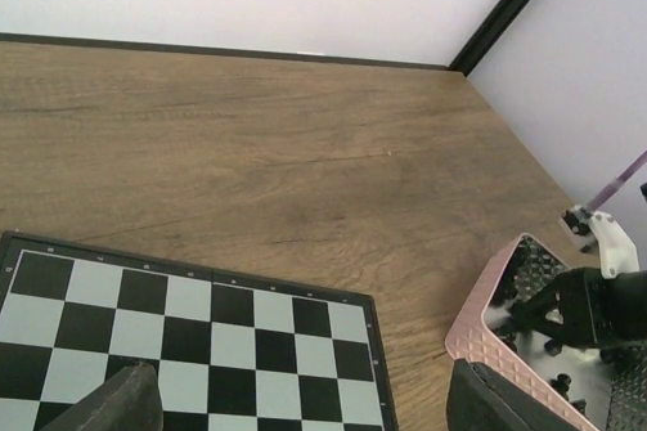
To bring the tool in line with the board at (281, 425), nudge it left.
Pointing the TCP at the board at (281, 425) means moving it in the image down.
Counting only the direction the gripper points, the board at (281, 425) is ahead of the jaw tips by 165 mm.
